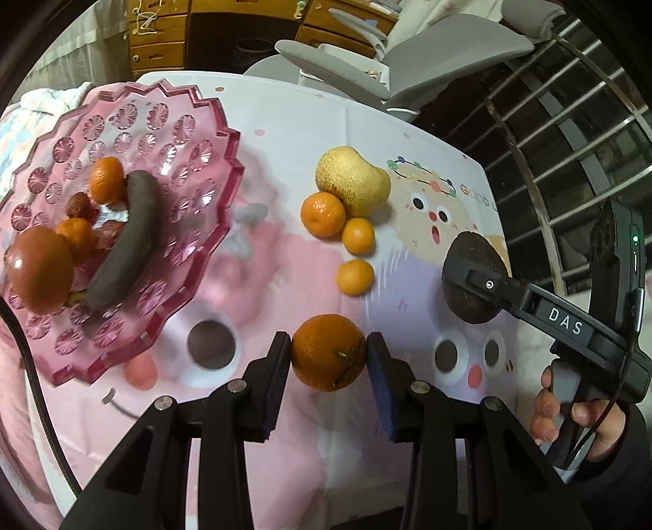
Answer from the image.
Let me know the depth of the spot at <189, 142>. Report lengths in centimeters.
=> 17.8 centimeters
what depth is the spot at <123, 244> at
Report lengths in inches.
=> 5.5 inches
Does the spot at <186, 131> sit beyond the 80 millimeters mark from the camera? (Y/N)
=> Y
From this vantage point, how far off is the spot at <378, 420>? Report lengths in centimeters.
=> 21.2 centimeters
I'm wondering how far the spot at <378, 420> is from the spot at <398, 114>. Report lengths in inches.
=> 23.0 inches
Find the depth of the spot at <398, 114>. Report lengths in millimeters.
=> 470 millimeters
